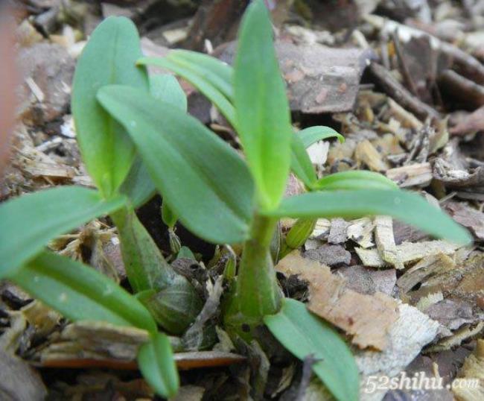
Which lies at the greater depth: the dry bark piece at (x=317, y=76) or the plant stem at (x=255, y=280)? dry bark piece
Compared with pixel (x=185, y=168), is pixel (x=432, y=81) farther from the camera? yes
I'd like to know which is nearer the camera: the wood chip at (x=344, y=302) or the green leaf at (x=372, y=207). green leaf
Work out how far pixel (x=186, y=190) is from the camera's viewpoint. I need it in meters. 0.147
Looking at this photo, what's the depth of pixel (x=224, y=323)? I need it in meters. 0.164
